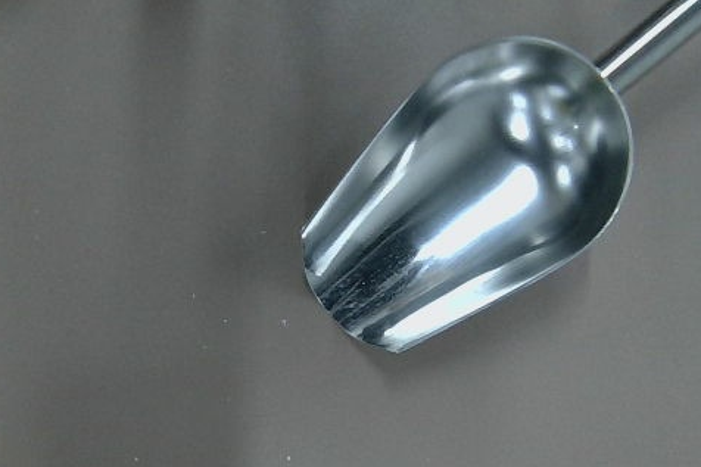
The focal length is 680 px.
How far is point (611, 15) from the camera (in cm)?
32.1
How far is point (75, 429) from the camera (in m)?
0.314
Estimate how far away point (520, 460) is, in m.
0.317
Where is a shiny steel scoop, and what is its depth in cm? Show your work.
Location: (470, 196)
Edge pixels: (462, 53), (612, 219)
Span in the image = sqrt((612 - 462)^2 + (219 - 53)^2) = 224 px
Real span ≈ 9.2 cm
Distance from the camera = focal length * real span / span in the image = 680 * 9.2 / 224 = 27.9 cm
